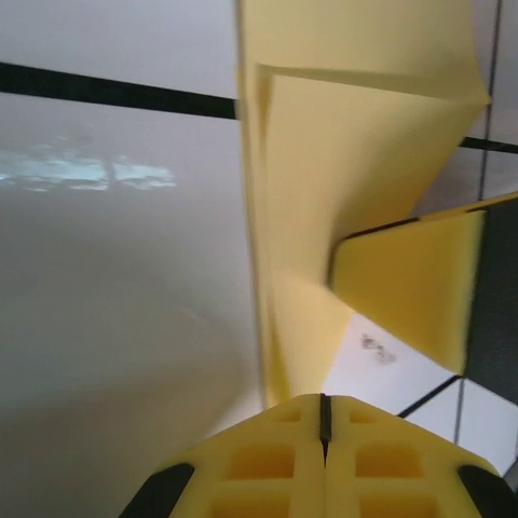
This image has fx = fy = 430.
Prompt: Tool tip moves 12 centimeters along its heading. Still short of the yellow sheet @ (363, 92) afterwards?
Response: No

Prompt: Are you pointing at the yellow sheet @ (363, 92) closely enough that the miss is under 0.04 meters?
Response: No

